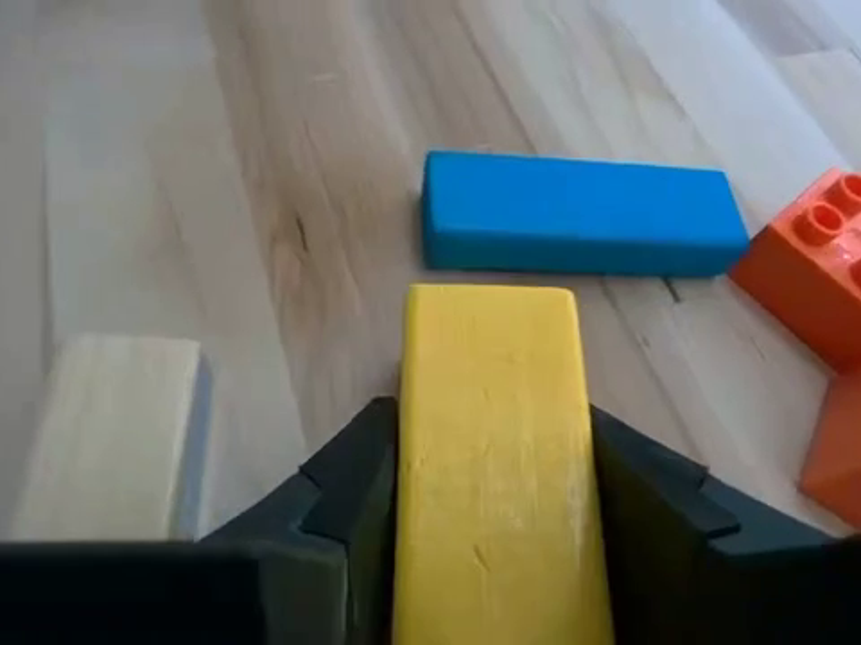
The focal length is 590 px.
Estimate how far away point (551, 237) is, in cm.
12.8
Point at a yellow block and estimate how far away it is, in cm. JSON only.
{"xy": [501, 567], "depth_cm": 7.9}
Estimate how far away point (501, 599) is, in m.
0.077
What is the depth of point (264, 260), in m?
0.132
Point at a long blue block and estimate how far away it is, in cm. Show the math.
Pixel: (524, 214)
Edges: (422, 209), (739, 219)
Size in pixels = sqrt((739 - 422)**2 + (219 - 209)**2) = 317 px
Physical size ~ 7.5 cm
Depth = focal length * physical size / size in pixels = 590 * 7.5 / 317 = 14.0 cm
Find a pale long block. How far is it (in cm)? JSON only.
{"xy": [119, 448], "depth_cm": 9.5}
